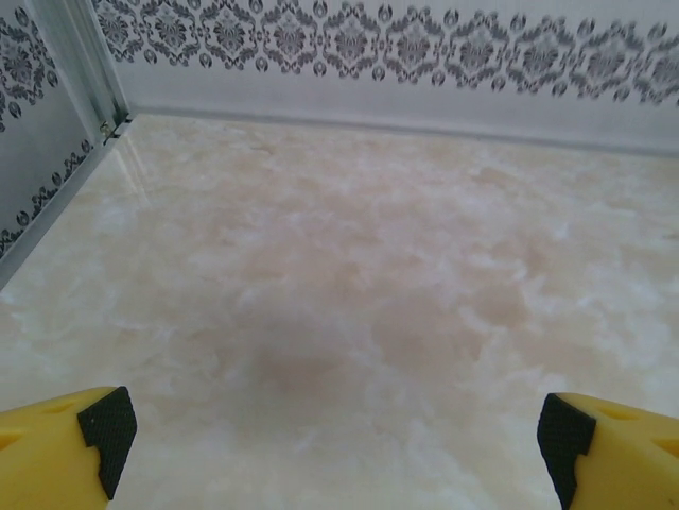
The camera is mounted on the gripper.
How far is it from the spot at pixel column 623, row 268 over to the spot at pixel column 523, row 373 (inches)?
5.3 inches
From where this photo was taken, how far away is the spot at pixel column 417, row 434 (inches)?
9.2 inches
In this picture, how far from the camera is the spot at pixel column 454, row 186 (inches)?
14.7 inches
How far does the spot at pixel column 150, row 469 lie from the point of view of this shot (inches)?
8.7 inches
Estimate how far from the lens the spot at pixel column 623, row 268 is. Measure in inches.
12.4 inches
